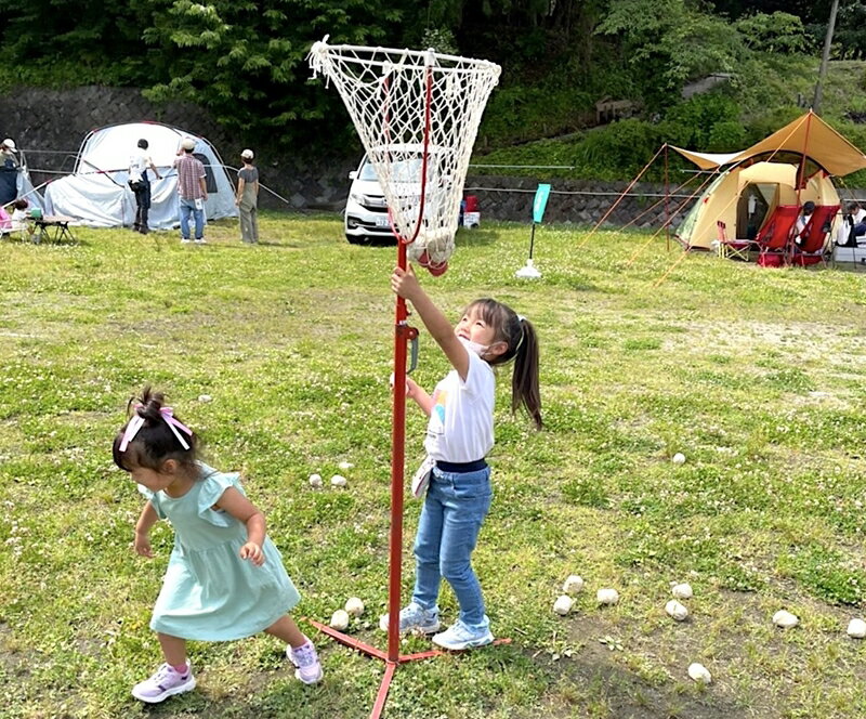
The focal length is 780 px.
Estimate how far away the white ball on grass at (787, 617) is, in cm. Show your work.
Edge pixels: (772, 619), (798, 619)
Physical size ≈ 12.5 cm
Apparent size = 798 - 772 = 26 px
Distance = focal length · physical size / apparent size = 780 · 12.5 / 26 = 375.0 cm
